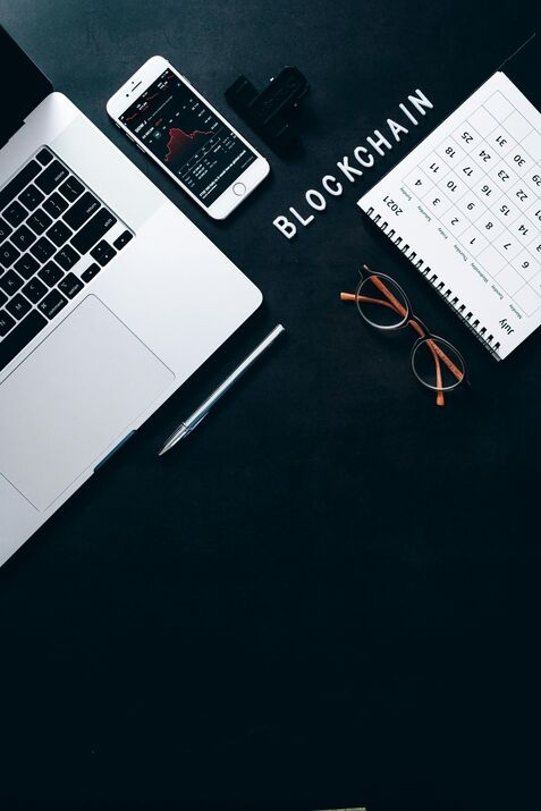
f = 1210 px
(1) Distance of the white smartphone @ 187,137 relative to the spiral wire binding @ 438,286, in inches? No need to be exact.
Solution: Roughly 10in.
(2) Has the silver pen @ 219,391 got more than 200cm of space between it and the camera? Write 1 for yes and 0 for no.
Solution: 0
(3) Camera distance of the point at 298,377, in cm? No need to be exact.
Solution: 104cm.
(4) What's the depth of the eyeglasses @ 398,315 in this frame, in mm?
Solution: Close to 1041mm.
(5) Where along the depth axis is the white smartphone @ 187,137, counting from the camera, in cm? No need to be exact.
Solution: Around 103cm.
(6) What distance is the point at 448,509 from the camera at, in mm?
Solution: It's roughly 1045mm from the lens.
